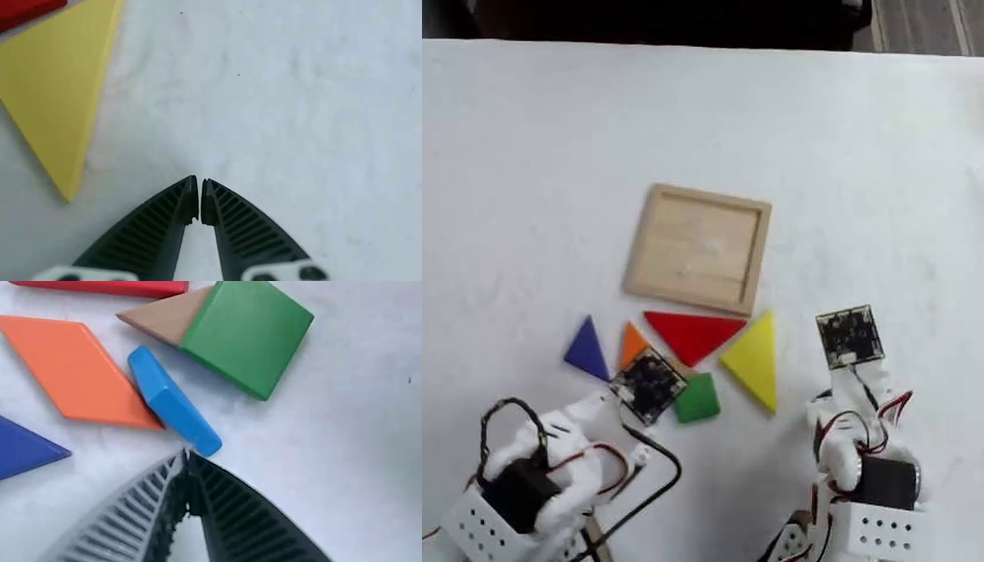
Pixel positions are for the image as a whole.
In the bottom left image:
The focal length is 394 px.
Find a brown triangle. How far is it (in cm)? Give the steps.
Location: (165, 317)
Edges: (164, 299), (178, 346)
Size in the image = √((178 − 164)² + (346 − 299)²) = 49 px
Real size ≈ 1.8 cm
Distance from the camera = focal length × real size ÷ size in the image = 394 × 1.8 ÷ 49 = 14.5 cm
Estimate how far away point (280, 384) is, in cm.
14.4
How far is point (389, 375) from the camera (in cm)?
14.2
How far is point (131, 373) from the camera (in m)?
0.149
